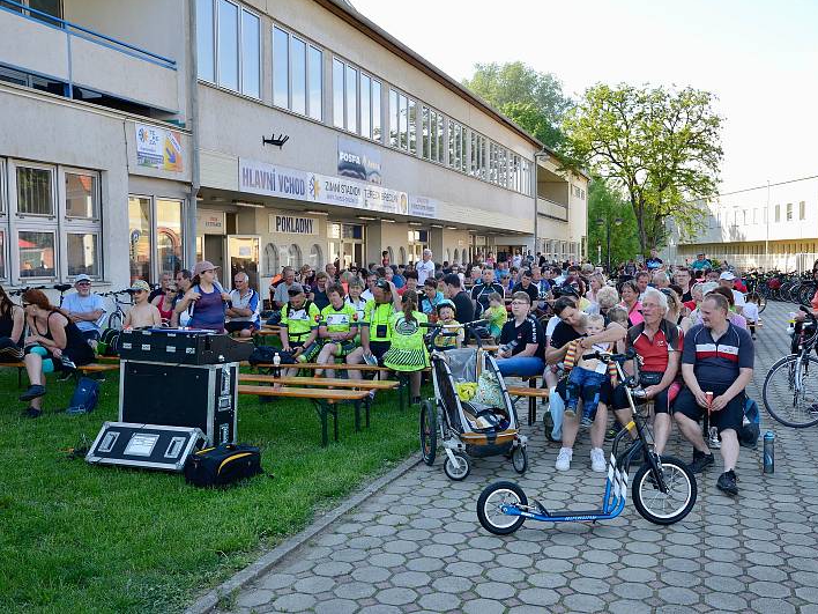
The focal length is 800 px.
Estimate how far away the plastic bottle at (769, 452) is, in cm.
702.7
